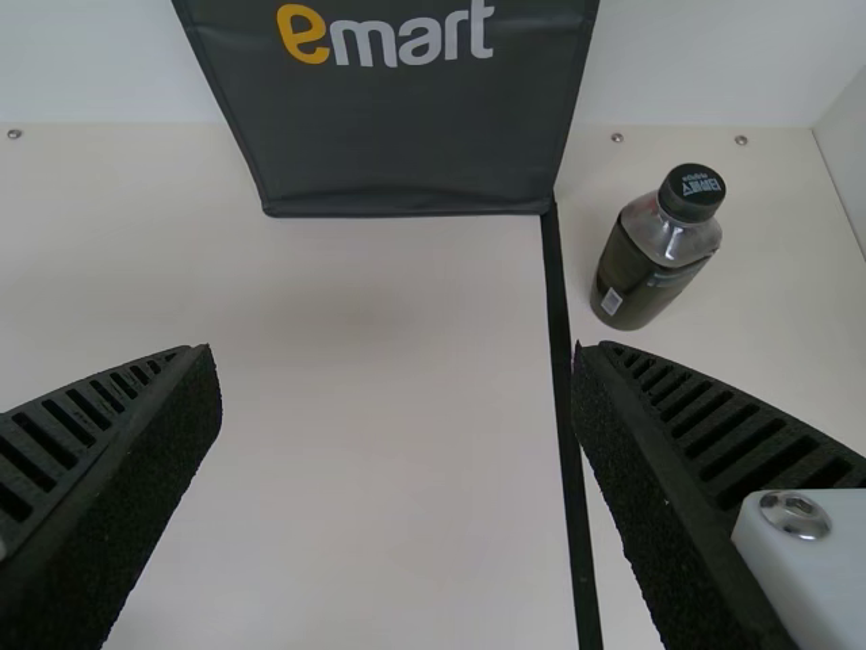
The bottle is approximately seven centimetres in width.
